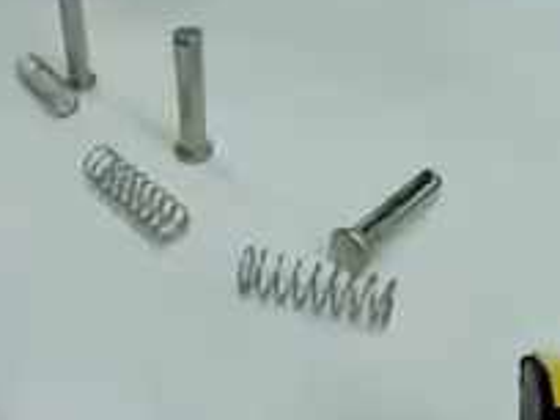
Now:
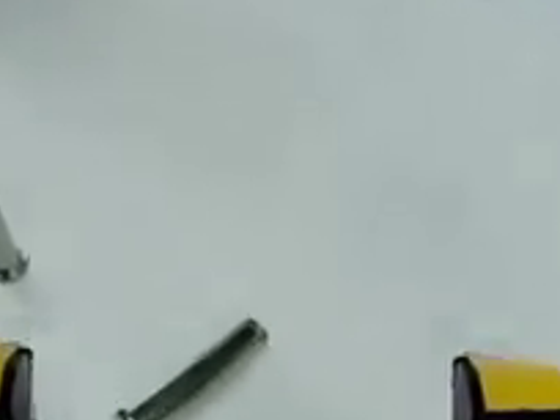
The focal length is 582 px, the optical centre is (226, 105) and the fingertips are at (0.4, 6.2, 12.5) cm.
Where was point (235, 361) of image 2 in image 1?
[419, 201]
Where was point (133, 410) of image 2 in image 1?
[354, 227]
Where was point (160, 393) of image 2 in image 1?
[374, 216]
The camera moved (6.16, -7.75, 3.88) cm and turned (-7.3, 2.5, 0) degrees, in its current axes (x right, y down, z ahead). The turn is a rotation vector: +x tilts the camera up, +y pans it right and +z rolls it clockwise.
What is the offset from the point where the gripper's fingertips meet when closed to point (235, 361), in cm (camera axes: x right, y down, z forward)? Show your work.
Same point in image 1: (419, 201)
Lens distortion: noticeable, but triangulation still works here
With the camera's turn undone = (419, 201) rotated by (7.3, -2.5, 0) degrees = (389, 125)
Parallax in y = 125 - 361 = -236 px
Pixels from centre = 125 - 105 = 20 px
Depth = (focal length · move down - pixels from centre · move ahead) / parallax = (582 · (-7.75) - 20 · 3.88) / (-236) = (-4510.5 - 77.6) / (-236) = -4588.1 / (-236) = 19.4 cm
Right of the camera ≈ 0.3 cm
Down from the camera ≈ 9.2 cm
From the fingertips = (right, down, depth) - fingertips = (0.3, 9.2, 19.4) - (0.4, 6.2, 12.5) = (-0.1, 3.0, 6.9) cm
If I closed now, would that point be between the fingertips? no
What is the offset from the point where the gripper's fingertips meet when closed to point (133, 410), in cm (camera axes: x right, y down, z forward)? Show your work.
Same point in image 1: (354, 227)
Lens distortion: too large to triangulate
Depth by eye ≈ 16.6 cm
Right of the camera ≈ -3.0 cm
Down from the camera ≈ 9.8 cm
From the fingertips = (right, down, depth) - fingertips = (-3.0, 9.8, 16.6) - (0.4, 6.2, 12.5) = (-3.4, 3.6, 4.1) cm
If I closed now, would that point be between the fingertips? no
